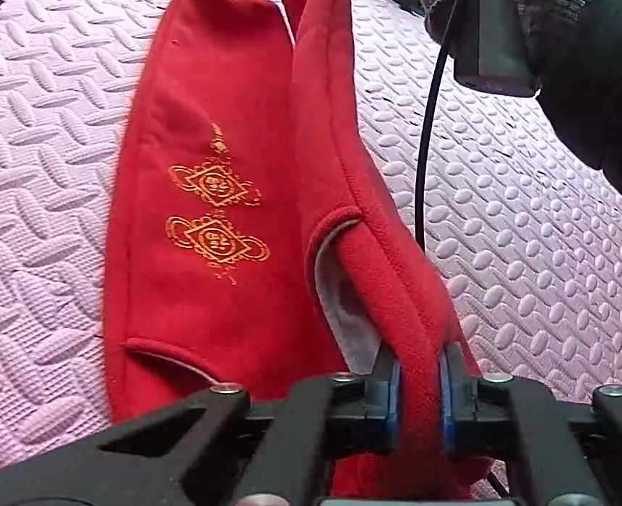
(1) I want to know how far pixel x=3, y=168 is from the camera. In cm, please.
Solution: 26.7 centimetres
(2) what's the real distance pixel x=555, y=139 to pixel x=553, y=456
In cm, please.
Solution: 72.0 centimetres
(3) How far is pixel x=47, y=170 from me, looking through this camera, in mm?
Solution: 281 millimetres
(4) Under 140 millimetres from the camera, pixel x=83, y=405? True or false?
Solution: false
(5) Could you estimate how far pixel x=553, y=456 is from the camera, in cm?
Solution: 7.0 centimetres
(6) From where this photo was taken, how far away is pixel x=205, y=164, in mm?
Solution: 330 millimetres
